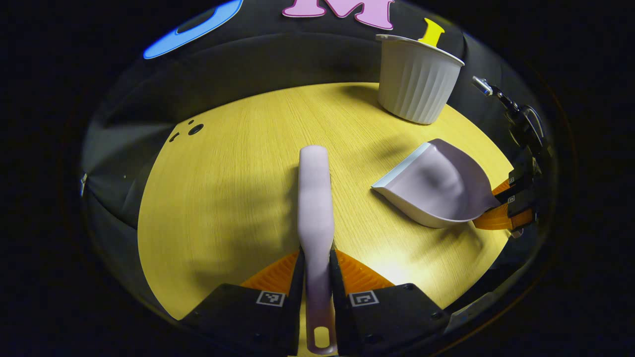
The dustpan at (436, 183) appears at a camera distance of 0.209 meters.
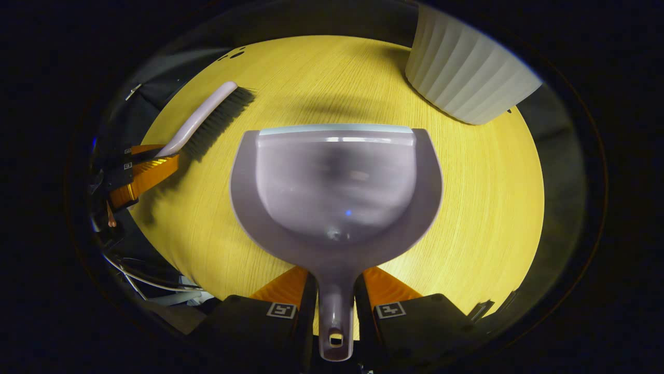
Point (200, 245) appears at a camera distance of 0.164 meters.
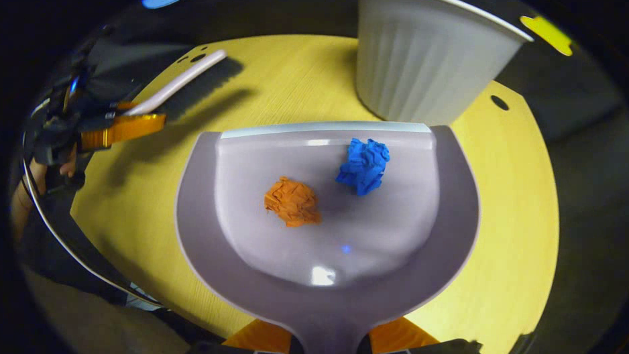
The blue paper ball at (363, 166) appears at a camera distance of 0.151 meters.
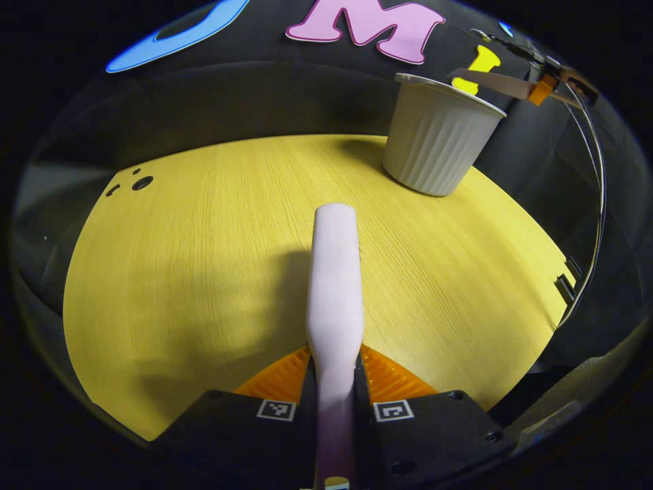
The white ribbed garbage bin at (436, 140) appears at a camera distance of 0.268 meters.
